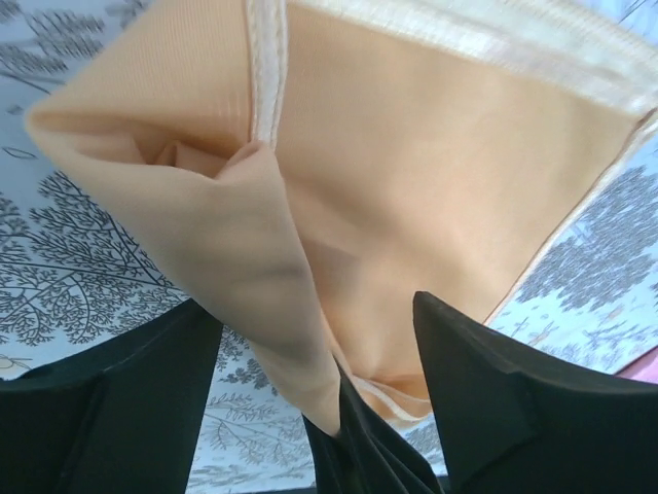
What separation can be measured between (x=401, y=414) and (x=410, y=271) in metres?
0.124

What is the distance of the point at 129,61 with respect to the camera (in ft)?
0.293

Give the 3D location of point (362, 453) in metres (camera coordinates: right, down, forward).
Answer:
(0.016, 0.078, 0.154)

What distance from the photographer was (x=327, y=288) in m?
0.170

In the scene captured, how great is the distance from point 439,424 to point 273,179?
0.084 m

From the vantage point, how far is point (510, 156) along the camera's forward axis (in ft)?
0.499

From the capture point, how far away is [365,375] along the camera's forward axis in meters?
0.225

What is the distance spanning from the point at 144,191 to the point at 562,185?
0.166m

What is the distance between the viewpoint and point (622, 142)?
164 mm

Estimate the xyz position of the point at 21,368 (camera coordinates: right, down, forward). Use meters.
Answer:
(-0.118, 0.046, 0.156)

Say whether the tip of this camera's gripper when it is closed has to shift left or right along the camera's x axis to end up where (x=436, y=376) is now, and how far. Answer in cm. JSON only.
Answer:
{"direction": "right", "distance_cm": 3.6}

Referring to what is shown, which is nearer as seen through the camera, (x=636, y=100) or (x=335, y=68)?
(x=335, y=68)

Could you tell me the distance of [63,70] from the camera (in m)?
0.094

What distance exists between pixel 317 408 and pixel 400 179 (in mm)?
97

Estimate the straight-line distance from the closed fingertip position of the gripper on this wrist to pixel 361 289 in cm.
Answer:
3.5

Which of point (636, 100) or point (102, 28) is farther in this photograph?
point (636, 100)

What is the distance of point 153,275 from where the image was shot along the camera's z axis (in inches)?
5.65

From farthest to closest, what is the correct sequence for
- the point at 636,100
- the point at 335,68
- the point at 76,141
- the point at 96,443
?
1. the point at 636,100
2. the point at 335,68
3. the point at 76,141
4. the point at 96,443

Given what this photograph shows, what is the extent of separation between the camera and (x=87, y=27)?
9.0 centimetres

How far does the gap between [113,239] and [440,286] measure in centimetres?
14.3

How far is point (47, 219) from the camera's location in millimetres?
118

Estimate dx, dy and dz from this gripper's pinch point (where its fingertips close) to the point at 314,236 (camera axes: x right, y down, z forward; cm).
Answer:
(-0.1, -2.3, 0.0)

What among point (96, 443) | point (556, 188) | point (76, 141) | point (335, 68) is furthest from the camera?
point (556, 188)

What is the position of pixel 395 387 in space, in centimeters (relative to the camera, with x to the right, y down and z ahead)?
(4.5, 8.2, 24.3)

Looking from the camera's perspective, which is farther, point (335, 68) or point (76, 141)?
point (335, 68)

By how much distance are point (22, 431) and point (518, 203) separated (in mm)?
177

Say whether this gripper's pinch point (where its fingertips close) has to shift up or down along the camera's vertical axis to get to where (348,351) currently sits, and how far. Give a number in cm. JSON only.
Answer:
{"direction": "down", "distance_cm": 3.3}
